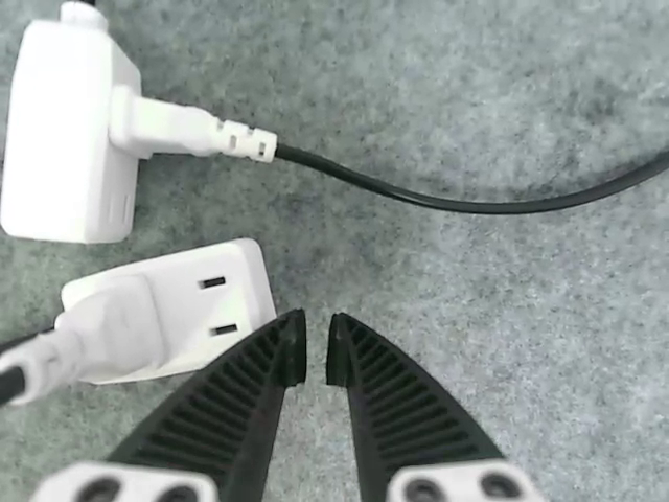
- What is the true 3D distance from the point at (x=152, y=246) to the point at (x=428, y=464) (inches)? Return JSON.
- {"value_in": 3.8}
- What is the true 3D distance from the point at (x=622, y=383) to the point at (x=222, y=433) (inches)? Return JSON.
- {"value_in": 4.9}
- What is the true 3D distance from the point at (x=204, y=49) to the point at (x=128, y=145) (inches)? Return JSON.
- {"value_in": 1.6}
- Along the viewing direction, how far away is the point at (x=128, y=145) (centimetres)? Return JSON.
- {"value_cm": 11.3}
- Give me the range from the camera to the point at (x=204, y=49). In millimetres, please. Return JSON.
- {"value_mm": 133}
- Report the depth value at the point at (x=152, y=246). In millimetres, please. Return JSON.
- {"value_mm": 136}
